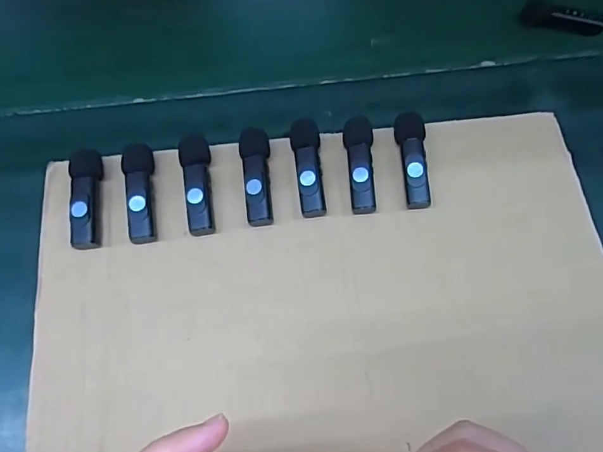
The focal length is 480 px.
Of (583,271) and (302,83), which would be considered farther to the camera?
(302,83)

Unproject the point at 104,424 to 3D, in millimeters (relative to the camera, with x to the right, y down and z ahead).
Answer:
(-109, 110, 270)

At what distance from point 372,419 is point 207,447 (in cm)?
11.9

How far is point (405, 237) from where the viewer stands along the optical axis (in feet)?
1.003

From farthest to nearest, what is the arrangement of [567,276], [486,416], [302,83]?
1. [302,83]
2. [567,276]
3. [486,416]

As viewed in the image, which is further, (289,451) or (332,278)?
(332,278)

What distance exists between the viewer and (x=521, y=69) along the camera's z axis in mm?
385

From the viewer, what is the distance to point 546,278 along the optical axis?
0.297m

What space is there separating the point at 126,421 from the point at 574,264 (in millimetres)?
283

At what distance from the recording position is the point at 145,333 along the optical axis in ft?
0.951

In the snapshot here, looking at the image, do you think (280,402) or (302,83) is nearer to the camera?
(280,402)

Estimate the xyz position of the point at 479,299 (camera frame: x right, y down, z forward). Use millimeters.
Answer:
(110, 45, 294)

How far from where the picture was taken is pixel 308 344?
0.939 feet

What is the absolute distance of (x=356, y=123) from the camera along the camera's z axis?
31.6 centimetres

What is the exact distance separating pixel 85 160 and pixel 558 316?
311 mm

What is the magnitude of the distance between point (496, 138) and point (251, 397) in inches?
9.13

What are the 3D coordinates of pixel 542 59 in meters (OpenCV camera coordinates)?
(0.199, -0.138, 0.392)

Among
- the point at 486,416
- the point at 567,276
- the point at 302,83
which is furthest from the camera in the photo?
the point at 302,83

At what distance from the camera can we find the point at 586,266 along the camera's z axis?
0.297 m

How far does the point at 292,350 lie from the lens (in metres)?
0.286

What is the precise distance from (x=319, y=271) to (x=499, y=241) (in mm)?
118

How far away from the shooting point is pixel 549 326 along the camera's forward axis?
0.286 meters

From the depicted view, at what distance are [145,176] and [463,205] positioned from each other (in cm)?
20.7
